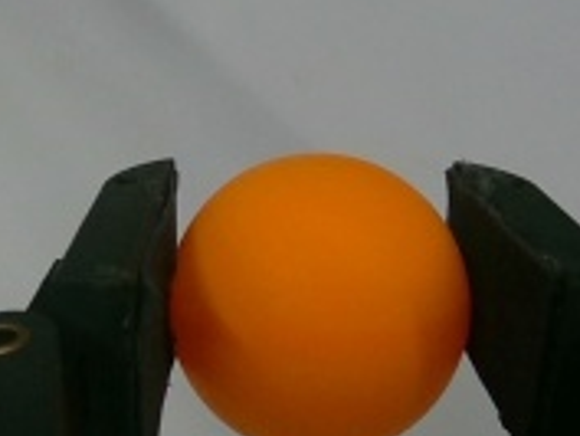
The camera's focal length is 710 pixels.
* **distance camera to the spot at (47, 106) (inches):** 9.8
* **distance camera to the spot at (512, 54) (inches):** 11.2
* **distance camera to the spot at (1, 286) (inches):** 8.7
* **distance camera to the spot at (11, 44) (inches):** 10.2
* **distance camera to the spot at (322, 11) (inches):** 11.2
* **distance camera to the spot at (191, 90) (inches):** 10.2
